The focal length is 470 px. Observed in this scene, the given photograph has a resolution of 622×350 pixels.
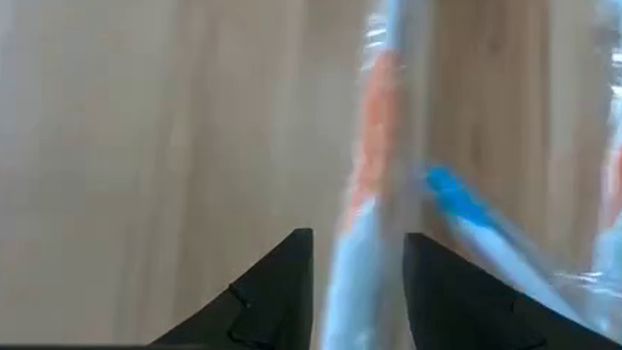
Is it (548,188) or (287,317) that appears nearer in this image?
(287,317)

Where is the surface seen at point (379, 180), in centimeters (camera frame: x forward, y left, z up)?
(14.9, -2.2, -0.2)

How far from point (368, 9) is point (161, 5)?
6.8 cm

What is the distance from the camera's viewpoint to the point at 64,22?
0.489 feet

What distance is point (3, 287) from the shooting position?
0.436ft

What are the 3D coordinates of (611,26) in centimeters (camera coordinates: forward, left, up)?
(16.7, -10.9, 5.4)

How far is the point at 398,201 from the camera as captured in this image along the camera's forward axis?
148 millimetres

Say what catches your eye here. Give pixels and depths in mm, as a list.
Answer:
- orange-and-white toothbrush (363,190): 147 mm

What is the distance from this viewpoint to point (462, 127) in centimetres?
15.5

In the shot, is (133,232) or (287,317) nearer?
(287,317)

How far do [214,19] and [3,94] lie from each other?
0.07 m

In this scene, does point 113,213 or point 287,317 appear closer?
point 287,317

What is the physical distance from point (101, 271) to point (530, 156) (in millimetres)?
139

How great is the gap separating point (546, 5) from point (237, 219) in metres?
0.13

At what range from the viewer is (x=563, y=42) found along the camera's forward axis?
0.16 metres

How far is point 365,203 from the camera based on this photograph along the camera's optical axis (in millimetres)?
146

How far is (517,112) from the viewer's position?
0.16m

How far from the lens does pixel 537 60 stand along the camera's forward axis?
16.2cm
